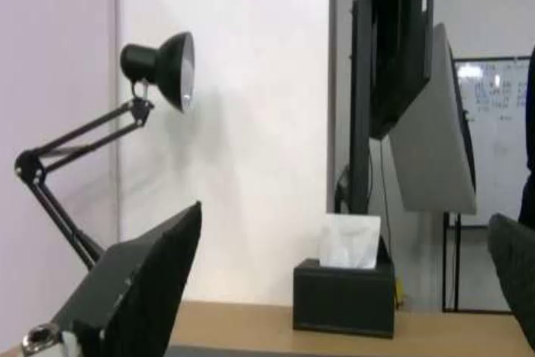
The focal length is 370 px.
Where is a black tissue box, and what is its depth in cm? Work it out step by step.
Position in the image: (336, 300)
Opposite edges: (294, 296), (394, 299)
Size in the image = √((394 − 294)² + (299 − 296)²) = 100 px
Actual size ≈ 19.4 cm
Depth = focal length × actual size ÷ size in the image = 370 × 19.4 ÷ 100 = 71.8 cm
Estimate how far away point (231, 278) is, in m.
0.932
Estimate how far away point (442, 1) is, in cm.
287.9
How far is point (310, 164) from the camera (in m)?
0.904
